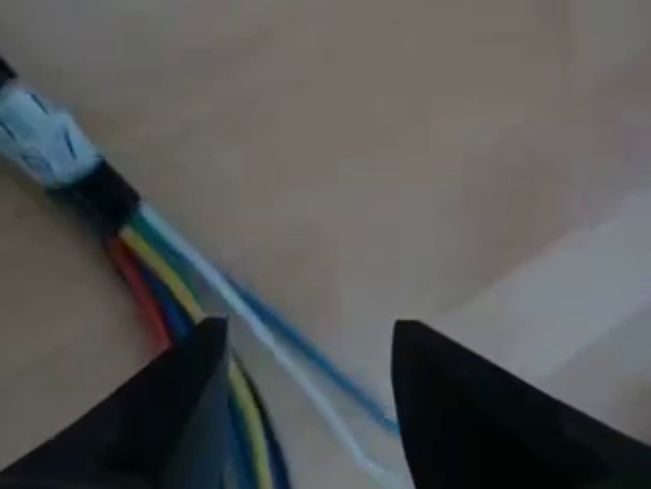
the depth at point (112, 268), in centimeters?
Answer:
11.5 cm
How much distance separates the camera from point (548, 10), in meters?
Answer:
0.165 m
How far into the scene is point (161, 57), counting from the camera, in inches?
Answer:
4.3 in
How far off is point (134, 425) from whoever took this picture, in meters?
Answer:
0.064 m
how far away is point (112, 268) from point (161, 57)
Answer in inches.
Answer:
1.6 in
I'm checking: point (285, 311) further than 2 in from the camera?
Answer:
yes
